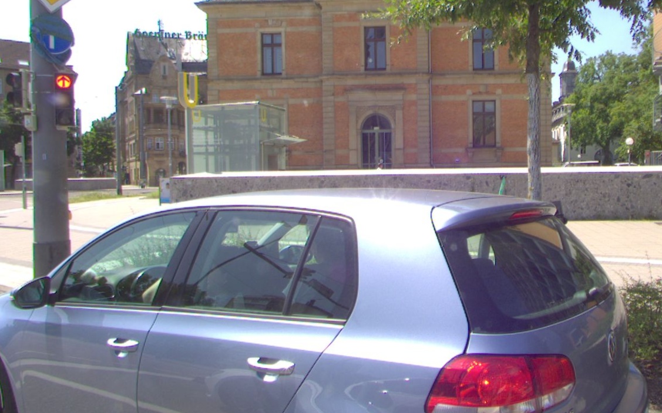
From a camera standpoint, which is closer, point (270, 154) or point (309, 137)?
point (270, 154)

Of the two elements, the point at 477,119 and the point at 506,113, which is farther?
the point at 477,119

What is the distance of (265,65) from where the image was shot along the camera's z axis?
3473 centimetres

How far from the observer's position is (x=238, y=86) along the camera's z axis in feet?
114

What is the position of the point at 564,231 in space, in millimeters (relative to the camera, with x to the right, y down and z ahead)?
(1052, 111, 2494)

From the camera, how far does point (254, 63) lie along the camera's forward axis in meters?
34.5

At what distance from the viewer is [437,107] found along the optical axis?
107 feet

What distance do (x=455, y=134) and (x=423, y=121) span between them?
6.87 feet

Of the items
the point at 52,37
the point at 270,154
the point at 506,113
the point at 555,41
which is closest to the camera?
the point at 555,41

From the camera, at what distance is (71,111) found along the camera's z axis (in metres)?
9.70

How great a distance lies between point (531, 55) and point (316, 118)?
29.8m

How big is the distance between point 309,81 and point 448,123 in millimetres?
8411

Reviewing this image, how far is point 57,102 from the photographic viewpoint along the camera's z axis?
9.48m

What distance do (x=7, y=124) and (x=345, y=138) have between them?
57.3 m

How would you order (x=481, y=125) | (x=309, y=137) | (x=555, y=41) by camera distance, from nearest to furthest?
(x=555, y=41), (x=309, y=137), (x=481, y=125)

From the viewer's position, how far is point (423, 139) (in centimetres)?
3200

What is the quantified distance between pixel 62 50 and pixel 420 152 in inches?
951

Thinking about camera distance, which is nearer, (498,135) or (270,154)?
(270,154)

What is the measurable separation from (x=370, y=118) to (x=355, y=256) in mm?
35998

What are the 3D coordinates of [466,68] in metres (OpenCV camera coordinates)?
(7.75, -7.63, 32.09)

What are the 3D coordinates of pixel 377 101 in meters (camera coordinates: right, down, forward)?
(2.67, -5.70, 32.29)

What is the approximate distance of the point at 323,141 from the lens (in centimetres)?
3370

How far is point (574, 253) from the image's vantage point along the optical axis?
95.3 inches
